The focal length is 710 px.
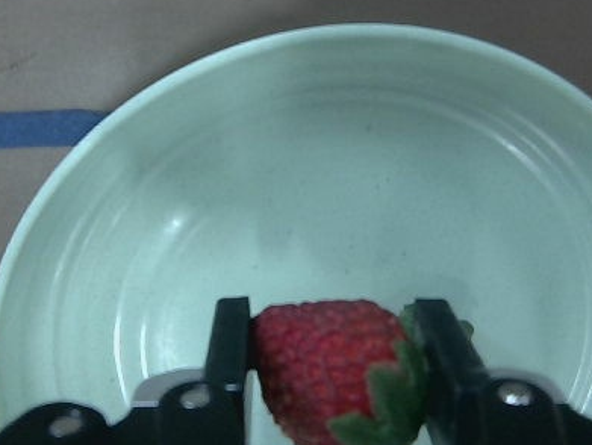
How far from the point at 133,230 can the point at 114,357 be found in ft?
0.132

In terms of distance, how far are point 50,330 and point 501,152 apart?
0.437ft

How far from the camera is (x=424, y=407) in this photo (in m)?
0.139

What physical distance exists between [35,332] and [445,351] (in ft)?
0.383

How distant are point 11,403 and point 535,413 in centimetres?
14.4

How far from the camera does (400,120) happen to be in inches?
7.52

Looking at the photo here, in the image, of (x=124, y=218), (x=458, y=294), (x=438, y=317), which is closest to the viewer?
(x=438, y=317)

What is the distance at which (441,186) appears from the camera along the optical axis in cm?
20.2

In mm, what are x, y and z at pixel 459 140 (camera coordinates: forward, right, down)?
(194, 45, -23)

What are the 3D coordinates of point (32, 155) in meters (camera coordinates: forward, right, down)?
(0.195, -0.073, -0.019)

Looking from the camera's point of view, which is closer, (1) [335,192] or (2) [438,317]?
(2) [438,317]

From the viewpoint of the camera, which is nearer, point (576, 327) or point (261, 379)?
point (261, 379)

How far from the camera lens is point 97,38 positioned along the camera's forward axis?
18.6cm

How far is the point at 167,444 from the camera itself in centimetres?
10.1

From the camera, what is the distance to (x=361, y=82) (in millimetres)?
182

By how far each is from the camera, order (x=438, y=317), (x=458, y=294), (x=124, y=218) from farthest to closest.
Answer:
(x=458, y=294), (x=124, y=218), (x=438, y=317)

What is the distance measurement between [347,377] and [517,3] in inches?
4.70

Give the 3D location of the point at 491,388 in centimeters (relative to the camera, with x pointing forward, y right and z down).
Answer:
(11.5, 3.1, 2.6)

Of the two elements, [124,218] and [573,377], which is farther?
[573,377]

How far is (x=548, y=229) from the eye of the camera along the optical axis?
0.206 meters

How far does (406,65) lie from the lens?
17.9cm

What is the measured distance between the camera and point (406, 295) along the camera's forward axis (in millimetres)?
213

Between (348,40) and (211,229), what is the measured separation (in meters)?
0.066
